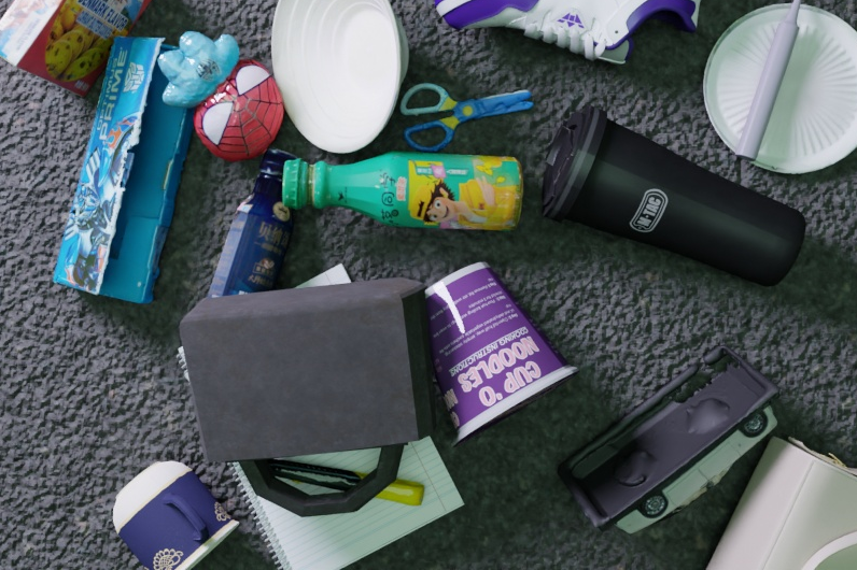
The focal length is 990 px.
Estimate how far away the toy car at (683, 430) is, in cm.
85.6
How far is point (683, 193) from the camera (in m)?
0.811
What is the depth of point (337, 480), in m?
0.877
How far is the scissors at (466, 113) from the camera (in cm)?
92.7
